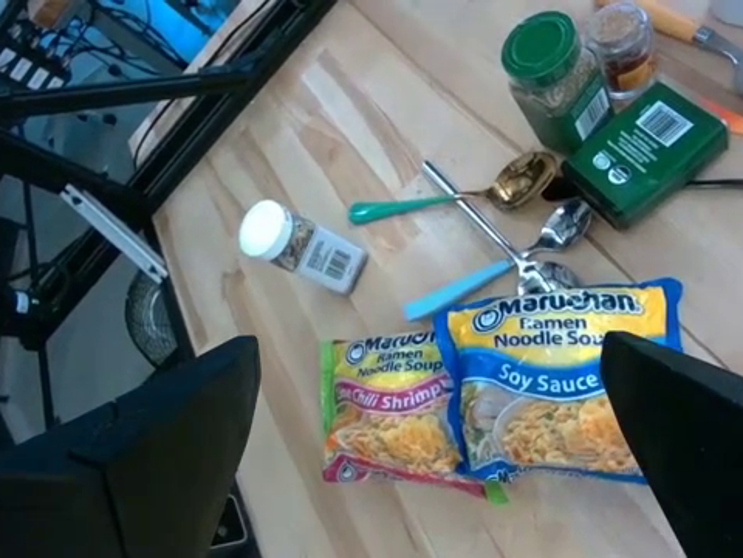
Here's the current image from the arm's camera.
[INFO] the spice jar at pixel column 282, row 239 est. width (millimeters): 40
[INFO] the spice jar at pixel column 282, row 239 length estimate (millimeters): 107
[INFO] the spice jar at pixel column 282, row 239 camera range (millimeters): 366
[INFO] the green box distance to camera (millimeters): 313
